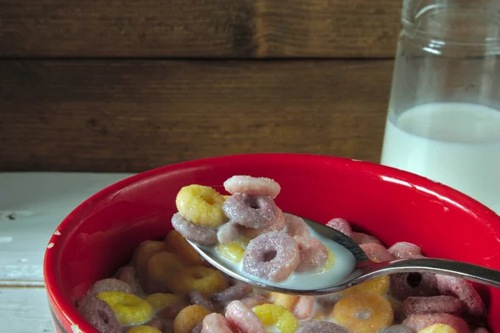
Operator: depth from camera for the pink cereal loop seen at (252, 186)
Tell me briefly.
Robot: Depth: 26.0 cm.
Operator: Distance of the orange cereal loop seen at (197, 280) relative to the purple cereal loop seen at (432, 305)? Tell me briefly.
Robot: 6.4 cm or so.
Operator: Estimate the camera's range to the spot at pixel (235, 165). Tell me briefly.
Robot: 28.8 cm.
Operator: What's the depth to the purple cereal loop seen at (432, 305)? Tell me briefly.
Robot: Approximately 25.5 cm.
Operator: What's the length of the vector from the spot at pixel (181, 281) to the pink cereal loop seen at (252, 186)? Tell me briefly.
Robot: Approximately 3.4 cm.
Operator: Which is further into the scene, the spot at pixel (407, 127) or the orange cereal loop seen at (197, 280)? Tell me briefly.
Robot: The spot at pixel (407, 127) sits farther back.
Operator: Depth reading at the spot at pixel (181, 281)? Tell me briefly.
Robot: That's 26.7 cm.
